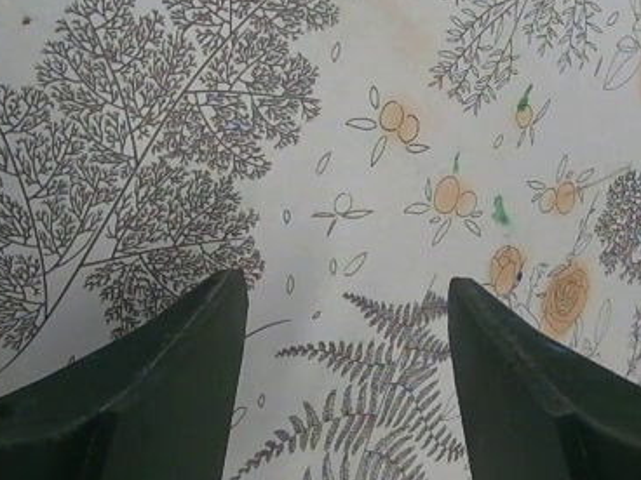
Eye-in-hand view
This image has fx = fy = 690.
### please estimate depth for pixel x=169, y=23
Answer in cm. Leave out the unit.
17.2

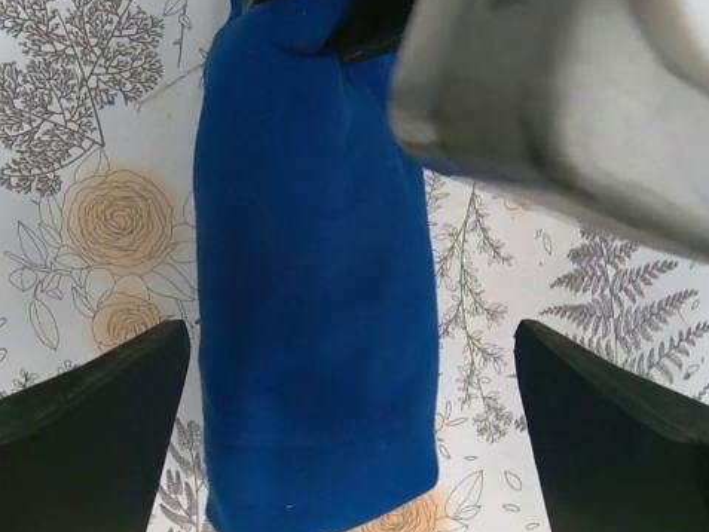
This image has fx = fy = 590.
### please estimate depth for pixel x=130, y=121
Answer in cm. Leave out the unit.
21.6

